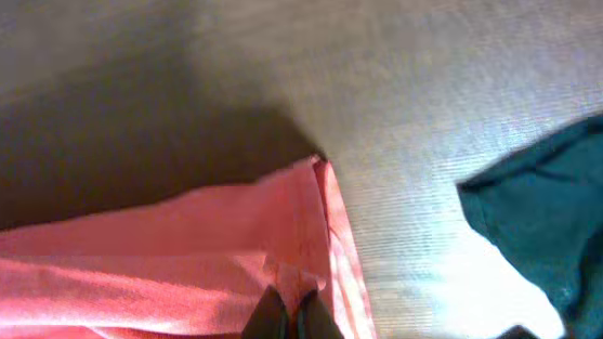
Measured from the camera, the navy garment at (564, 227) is 18.2 centimeters away.
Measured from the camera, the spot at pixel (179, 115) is 20.4 centimeters away.
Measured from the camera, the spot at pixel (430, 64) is 17.2 centimeters away.
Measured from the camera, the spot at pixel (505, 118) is 17.6 centimeters away.
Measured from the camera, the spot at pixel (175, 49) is 19.1 centimeters away.
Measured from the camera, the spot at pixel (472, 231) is 19.9 centimeters away.
